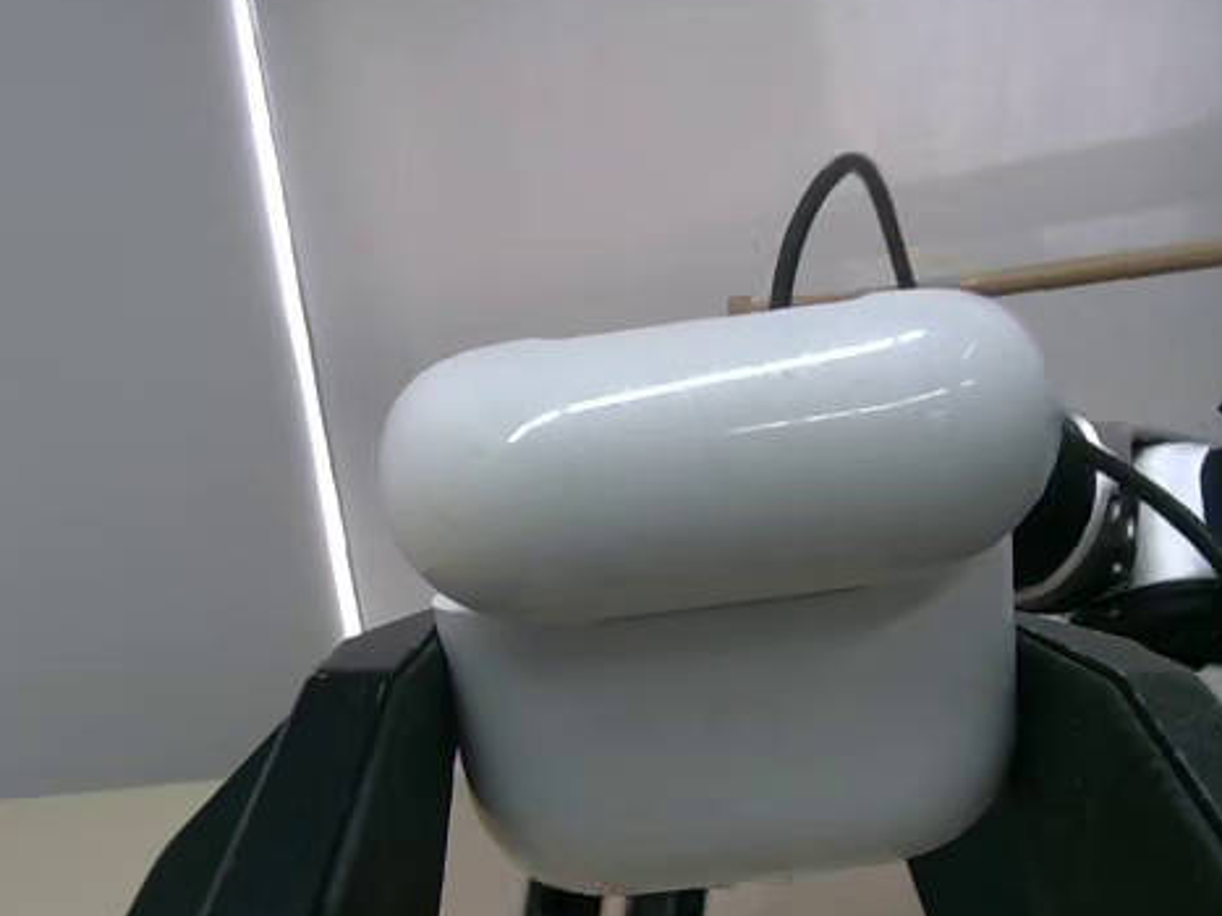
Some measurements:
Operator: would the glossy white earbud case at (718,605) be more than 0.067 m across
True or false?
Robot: False
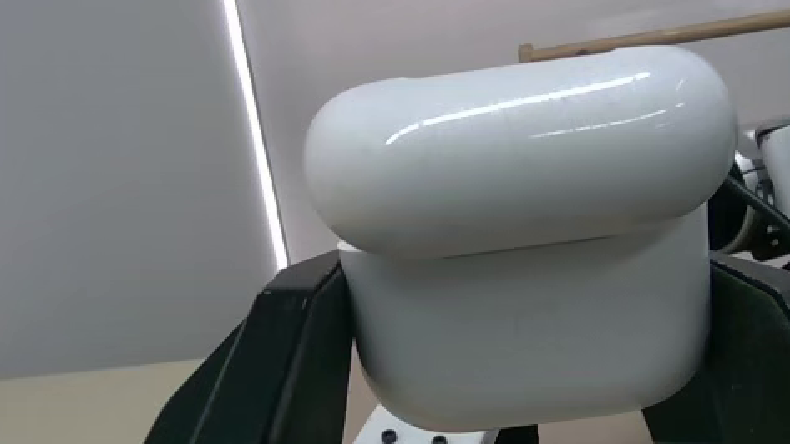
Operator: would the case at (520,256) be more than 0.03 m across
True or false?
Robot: True
